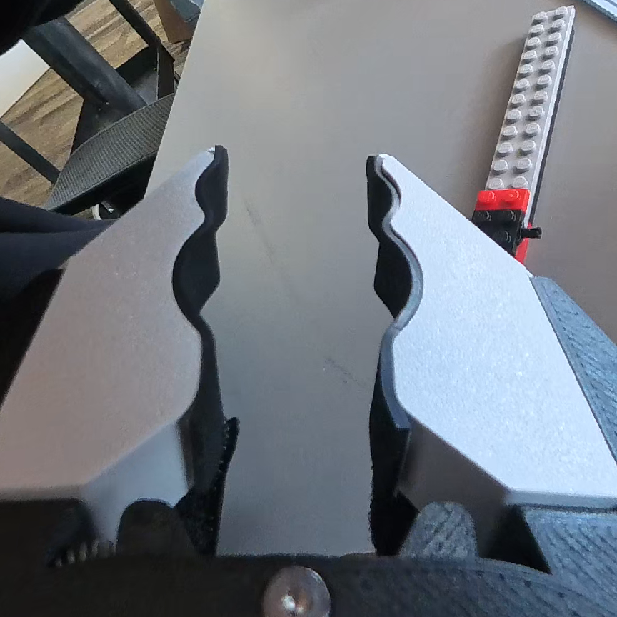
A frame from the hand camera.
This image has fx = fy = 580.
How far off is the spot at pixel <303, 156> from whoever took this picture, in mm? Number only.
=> 276
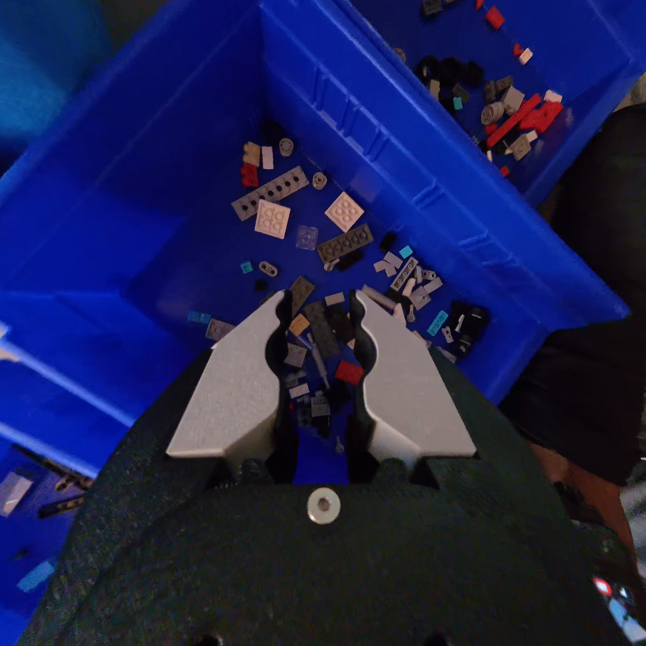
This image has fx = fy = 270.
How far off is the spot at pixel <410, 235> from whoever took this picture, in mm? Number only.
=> 223
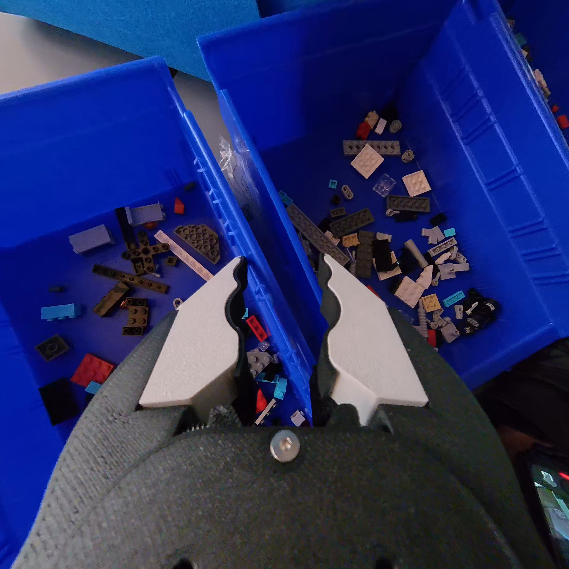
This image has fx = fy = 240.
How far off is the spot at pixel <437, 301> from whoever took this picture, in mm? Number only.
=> 244
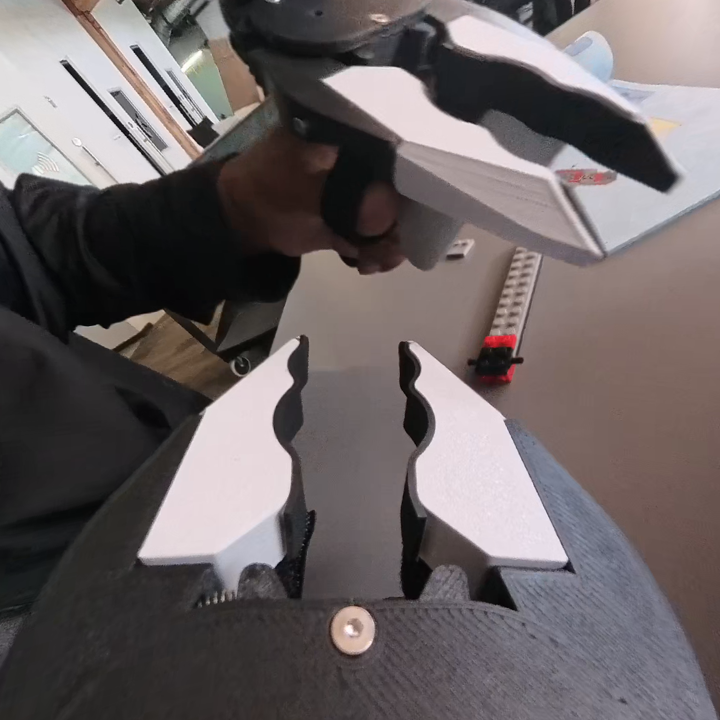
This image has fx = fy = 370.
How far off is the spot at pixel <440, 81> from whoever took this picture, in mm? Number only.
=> 152
